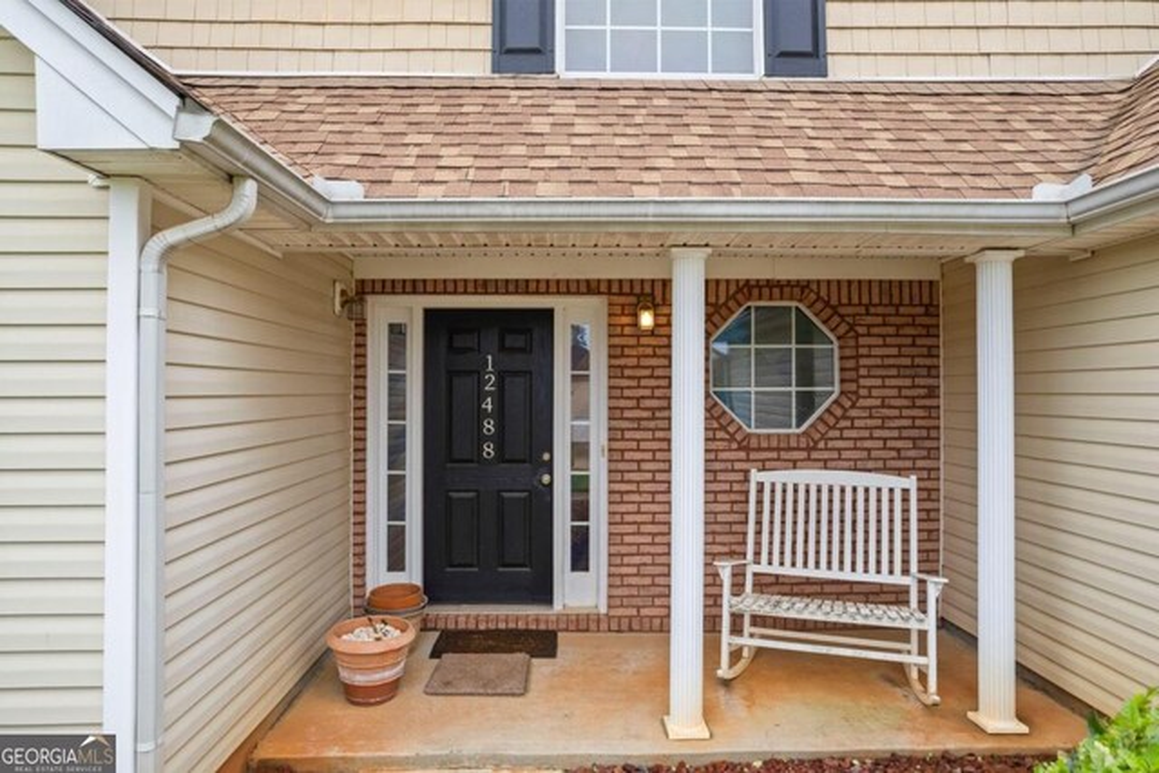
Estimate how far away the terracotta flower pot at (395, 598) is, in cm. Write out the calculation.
Opposite edges: (365, 599), (425, 596)
True span ≈ 38.1 cm
Apparent span = √((425 − 365)² + (599 − 596)²) = 60 px
Focal length ≈ 650 px
Distance = focal length × true span ÷ apparent span = 650 × 38.1 ÷ 60 = 412.8 cm
